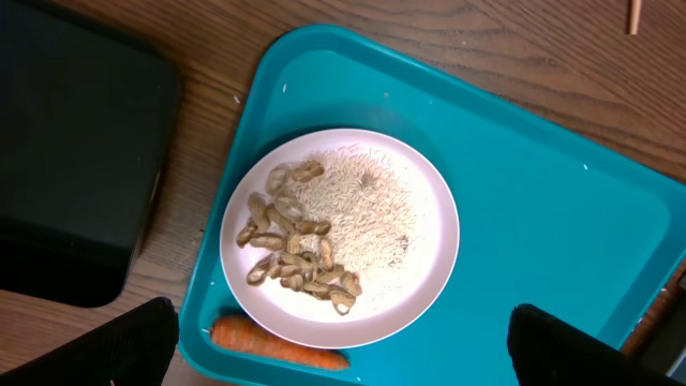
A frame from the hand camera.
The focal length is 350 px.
<question>Give the up/down error between the gripper's forward axis and the thin wooden chopstick, measured in the wrist camera view.
a) up: 3.1 inches b) down: 3.1 inches</question>
<answer>a)</answer>
<question>how far to the white bowl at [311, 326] from the fingertips
a) 8.6 inches b) 90.4 inches c) 18.9 inches d) 41.3 inches</question>
<answer>a)</answer>
<question>Left or right of the claw is the thin wooden chopstick?
a) right b) left</question>
<answer>a)</answer>
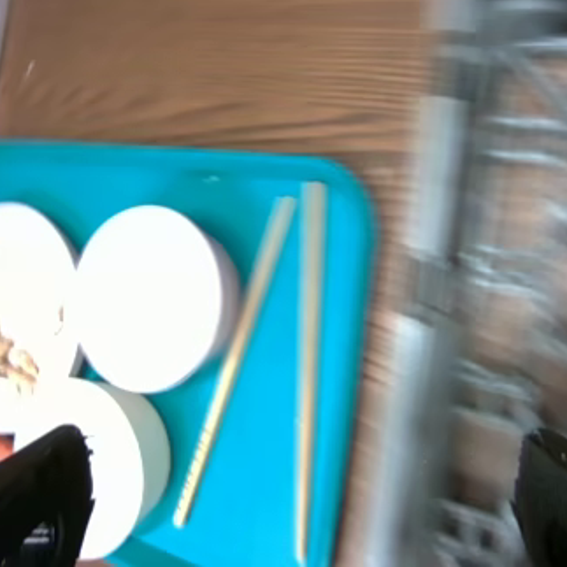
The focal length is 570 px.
<question>how far to the thin wooden chopstick at [285, 206] from the fingertips
a) 24.8 inches b) 11.6 inches c) 5.4 inches d) 53.2 inches</question>
<answer>b)</answer>
<question>Left or right of the claw is the white bowl at [28, 279]?
a) right b) left</question>
<answer>b)</answer>
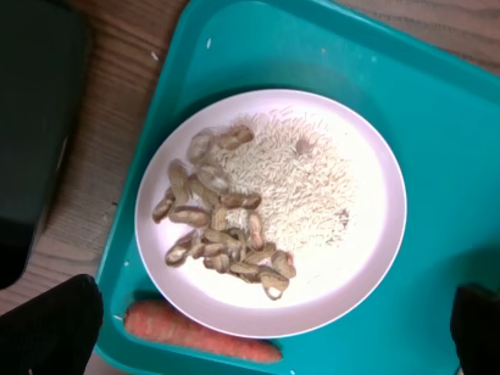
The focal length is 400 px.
<question>how far to the white bowl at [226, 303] from the fingertips
a) 8.6 inches b) 16.1 inches</question>
<answer>a)</answer>
